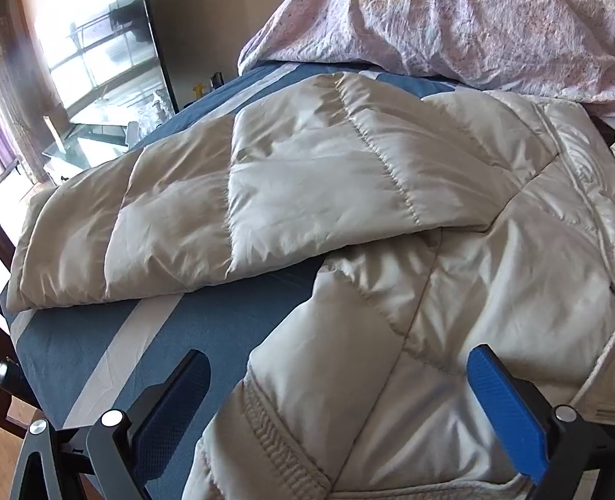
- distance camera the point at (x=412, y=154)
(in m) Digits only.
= 0.17
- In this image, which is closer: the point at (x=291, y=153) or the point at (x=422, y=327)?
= point at (x=422, y=327)
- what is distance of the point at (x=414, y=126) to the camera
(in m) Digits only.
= 0.19
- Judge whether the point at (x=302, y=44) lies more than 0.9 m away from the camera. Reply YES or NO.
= NO
